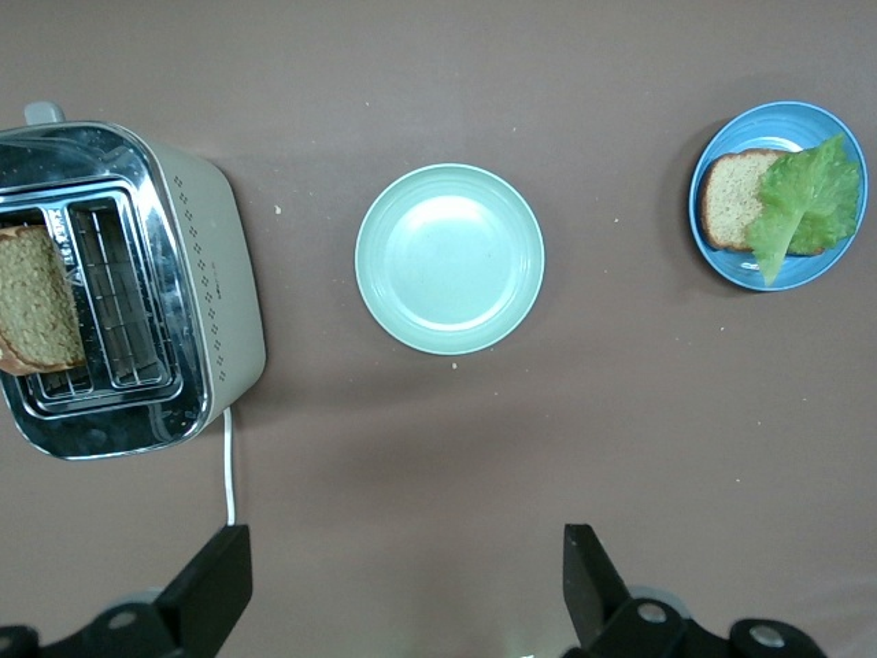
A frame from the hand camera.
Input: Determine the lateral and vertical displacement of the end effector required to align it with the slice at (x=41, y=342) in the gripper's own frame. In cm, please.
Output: left 27.8, then up 3.8
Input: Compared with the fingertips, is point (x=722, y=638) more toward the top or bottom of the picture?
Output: bottom
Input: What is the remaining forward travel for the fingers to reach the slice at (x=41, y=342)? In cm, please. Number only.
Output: 21.7
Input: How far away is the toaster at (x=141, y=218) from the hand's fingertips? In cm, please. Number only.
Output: 33.4
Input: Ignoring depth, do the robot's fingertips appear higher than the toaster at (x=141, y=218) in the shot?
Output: no
